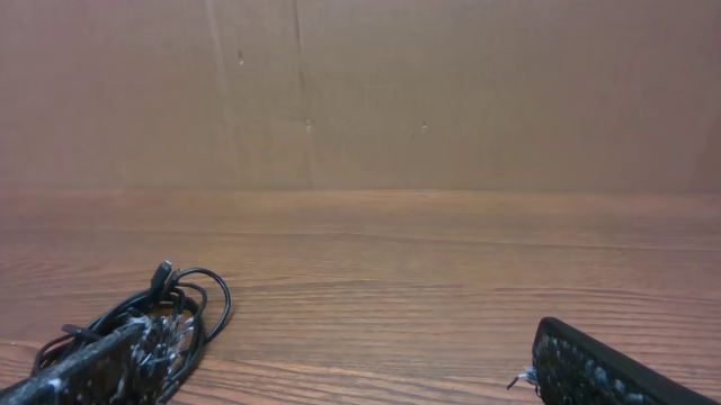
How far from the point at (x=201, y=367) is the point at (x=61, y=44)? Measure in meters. About 0.634 meters
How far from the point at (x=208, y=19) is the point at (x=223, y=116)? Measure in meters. About 0.152 meters
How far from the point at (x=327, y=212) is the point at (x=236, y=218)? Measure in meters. About 0.143 meters
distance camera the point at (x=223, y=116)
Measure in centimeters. About 63.3 centimeters
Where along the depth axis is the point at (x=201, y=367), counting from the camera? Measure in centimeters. About 31.7 centimeters
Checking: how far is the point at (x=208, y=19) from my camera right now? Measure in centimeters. About 56.9 centimeters
